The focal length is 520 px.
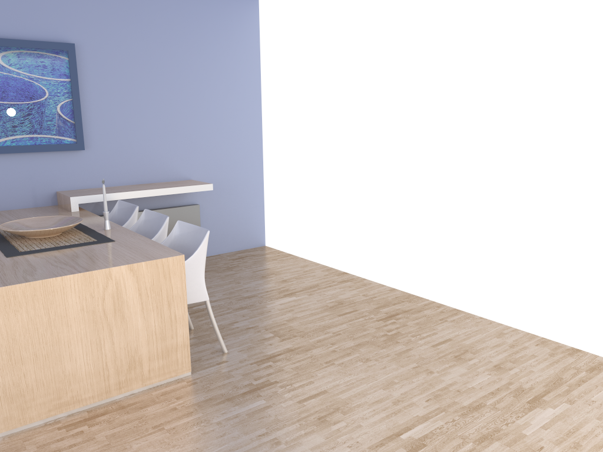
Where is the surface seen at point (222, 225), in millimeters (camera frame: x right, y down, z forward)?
(-855, -3, 5682)

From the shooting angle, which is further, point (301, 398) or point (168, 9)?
point (168, 9)

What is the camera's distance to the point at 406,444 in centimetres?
236

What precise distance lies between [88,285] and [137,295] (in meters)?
0.26

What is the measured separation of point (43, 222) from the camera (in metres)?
3.57

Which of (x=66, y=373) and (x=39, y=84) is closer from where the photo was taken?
(x=66, y=373)

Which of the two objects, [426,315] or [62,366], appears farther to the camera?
[426,315]

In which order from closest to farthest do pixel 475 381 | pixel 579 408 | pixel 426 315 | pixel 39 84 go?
1. pixel 579 408
2. pixel 475 381
3. pixel 426 315
4. pixel 39 84

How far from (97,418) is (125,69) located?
3.32m

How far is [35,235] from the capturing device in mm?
3254

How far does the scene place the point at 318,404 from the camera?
270 cm

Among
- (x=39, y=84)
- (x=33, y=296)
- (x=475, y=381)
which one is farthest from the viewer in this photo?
(x=39, y=84)

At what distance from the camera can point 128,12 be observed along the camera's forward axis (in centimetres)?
474

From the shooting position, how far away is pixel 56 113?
14.6 feet

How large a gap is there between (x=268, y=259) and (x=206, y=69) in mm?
2046

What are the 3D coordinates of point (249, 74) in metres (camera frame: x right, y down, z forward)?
(-0.55, -1.63, 5.60)

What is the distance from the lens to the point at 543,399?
271 centimetres

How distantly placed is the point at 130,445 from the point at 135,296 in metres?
0.73

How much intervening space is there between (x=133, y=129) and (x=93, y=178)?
0.59 metres

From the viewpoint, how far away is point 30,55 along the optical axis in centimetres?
426

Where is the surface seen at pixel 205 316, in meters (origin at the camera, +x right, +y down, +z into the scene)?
(-0.72, 0.68, 3.92)

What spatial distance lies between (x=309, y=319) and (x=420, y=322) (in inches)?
31.4

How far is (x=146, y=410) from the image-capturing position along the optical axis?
2.65 m
